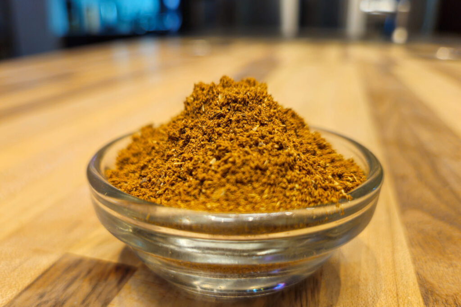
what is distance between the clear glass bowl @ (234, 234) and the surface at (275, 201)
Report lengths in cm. Roughly 1.9 centimeters
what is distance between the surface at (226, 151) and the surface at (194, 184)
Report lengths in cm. Roughly 1.3 centimeters
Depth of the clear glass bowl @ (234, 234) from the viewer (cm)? Roughly 11.6 centimeters
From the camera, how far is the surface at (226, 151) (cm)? Roughly 13.9 centimeters
